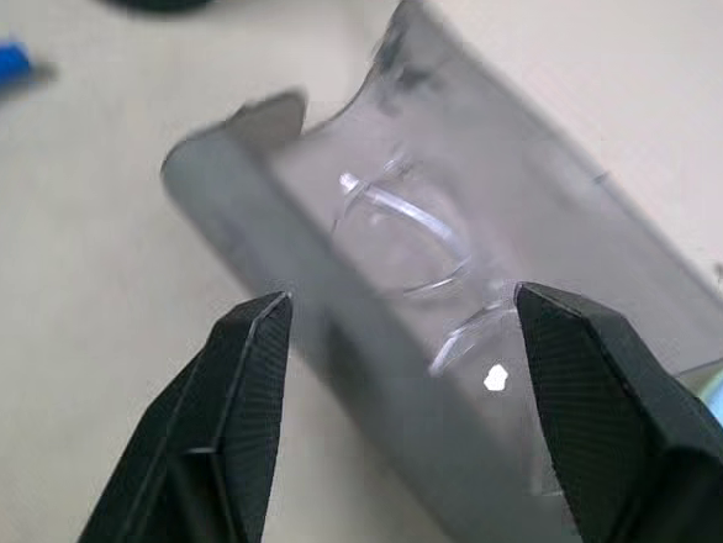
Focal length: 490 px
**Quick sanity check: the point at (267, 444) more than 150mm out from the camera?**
no

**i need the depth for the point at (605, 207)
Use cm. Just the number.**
20.2

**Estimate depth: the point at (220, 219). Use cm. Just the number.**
12.7

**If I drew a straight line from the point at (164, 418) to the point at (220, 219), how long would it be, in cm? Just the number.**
7.3

